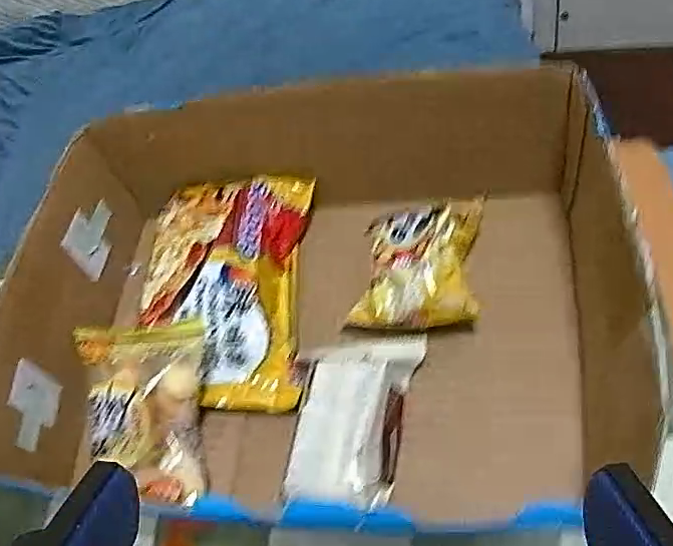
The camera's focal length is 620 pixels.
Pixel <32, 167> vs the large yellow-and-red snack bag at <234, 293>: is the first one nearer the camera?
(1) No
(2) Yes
1
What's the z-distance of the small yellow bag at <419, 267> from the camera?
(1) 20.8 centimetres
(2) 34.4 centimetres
2
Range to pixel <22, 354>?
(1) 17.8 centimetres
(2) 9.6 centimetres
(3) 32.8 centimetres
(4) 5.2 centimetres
3
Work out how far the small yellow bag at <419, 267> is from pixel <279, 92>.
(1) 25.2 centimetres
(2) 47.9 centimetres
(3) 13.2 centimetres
3
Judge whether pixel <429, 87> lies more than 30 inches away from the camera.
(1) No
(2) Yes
1
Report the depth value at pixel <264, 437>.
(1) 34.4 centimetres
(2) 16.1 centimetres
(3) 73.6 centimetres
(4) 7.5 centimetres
1
